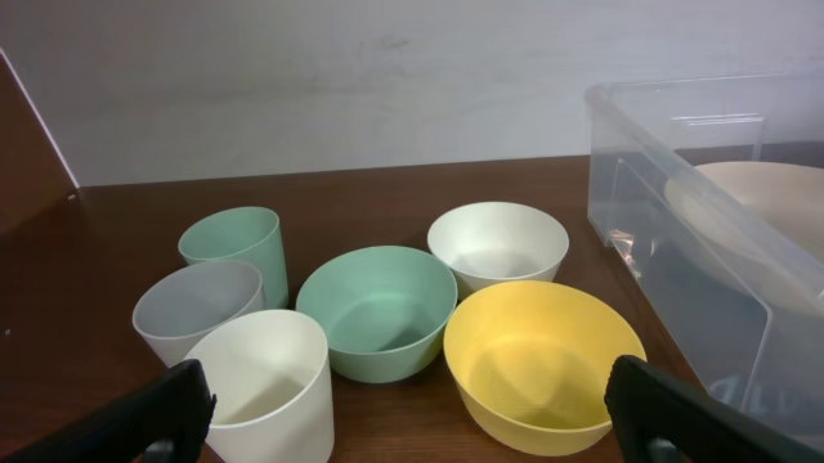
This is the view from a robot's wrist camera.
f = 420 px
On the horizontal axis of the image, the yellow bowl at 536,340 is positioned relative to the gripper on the right.
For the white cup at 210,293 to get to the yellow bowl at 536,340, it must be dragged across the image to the right.
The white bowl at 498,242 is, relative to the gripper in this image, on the right.
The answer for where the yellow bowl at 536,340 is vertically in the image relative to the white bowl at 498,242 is down.
